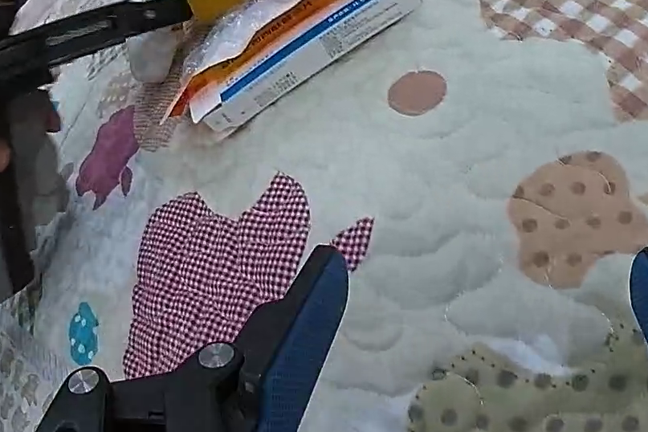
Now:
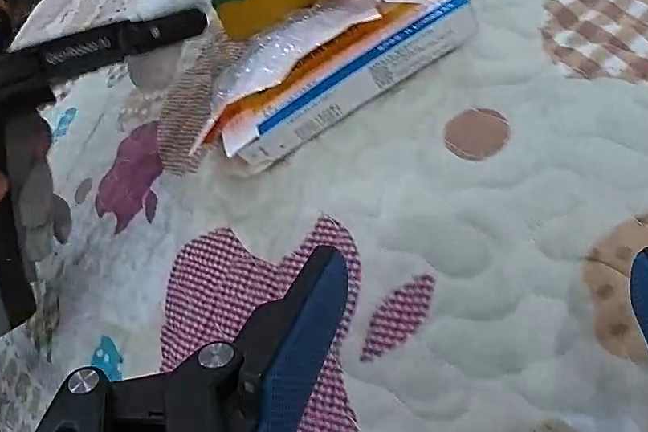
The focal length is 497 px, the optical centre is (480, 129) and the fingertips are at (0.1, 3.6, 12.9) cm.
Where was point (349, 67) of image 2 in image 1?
[303, 38]
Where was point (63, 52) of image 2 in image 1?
[64, 34]
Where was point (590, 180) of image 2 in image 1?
[519, 127]
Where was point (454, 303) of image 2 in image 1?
[391, 241]
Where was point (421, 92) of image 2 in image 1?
[368, 59]
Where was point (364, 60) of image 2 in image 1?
[316, 31]
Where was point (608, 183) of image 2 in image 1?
[535, 129]
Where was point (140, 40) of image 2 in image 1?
[136, 21]
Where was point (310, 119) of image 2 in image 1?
[268, 87]
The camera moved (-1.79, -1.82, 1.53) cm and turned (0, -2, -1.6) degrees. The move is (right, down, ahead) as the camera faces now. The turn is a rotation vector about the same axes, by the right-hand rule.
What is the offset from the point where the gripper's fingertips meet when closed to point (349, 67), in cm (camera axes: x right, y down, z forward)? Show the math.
Same point in image 1: (303, 38)
Lens distortion: too large to triangulate
Depth ≈ 20.5 cm
Right of the camera ≈ -5.6 cm
Down from the camera ≈ -2.7 cm
Offset = (right, down, depth) - fingertips = (-5.6, -2.7, 20.5) - (0.1, 3.6, 12.9) = (-5.7, -6.3, 7.6) cm
Between the fingers? no
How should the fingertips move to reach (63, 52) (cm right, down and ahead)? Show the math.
Same point in image 1: (64, 34)
Lens distortion: too large to triangulate
Depth ≈ 16.7 cm
Right of the camera ≈ -19.3 cm
Down from the camera ≈ -3.6 cm
Offset = (right, down, depth) - fingertips = (-19.3, -3.6, 16.7) - (0.1, 3.6, 12.9) = (-19.4, -7.2, 3.8) cm
Between the fingers? no
